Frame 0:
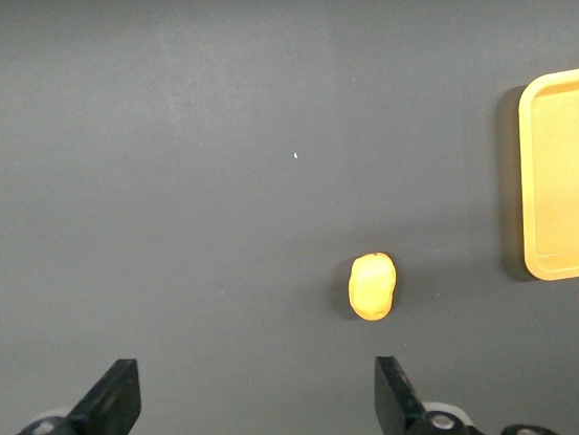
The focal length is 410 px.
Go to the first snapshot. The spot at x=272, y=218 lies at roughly 56.0 cm from the camera.
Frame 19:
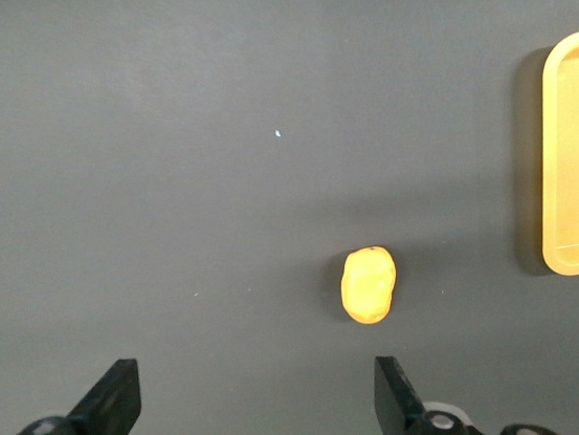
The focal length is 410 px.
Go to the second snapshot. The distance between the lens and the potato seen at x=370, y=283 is 43.7 cm.
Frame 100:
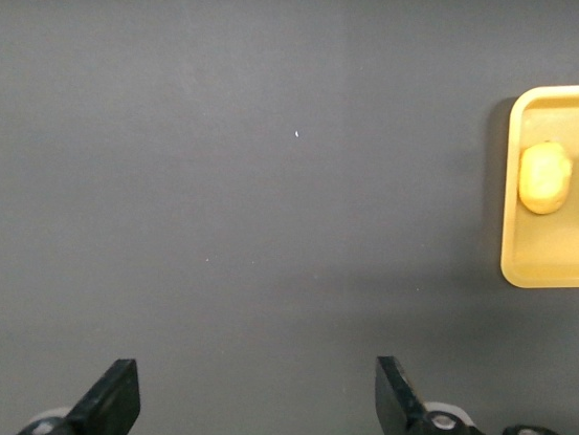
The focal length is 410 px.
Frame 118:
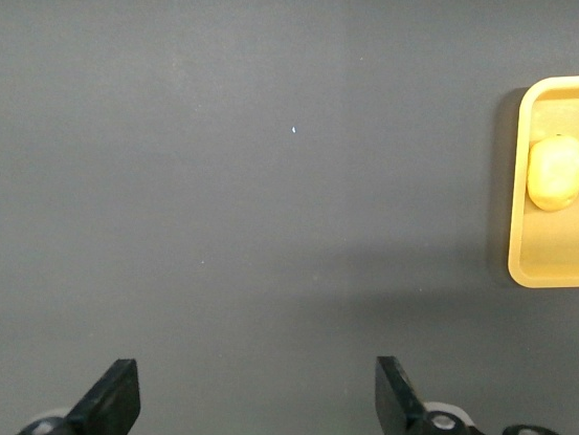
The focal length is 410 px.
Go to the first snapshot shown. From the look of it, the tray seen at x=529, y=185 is 52.2 cm from the camera.
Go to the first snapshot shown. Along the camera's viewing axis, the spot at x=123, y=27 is 51.1 cm out.
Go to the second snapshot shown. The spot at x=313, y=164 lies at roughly 45.7 cm from the camera.
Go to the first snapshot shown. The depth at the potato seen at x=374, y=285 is 51.9 cm.
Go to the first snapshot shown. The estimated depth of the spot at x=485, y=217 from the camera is 55.6 cm.
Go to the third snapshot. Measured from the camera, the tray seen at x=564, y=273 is 57.6 cm away.
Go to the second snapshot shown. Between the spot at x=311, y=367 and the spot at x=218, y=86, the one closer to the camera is the spot at x=218, y=86.
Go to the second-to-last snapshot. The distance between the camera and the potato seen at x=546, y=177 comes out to 51.7 cm.
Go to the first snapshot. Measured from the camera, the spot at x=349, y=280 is 57.8 cm away.
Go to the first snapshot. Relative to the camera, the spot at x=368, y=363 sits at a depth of 60.5 cm.
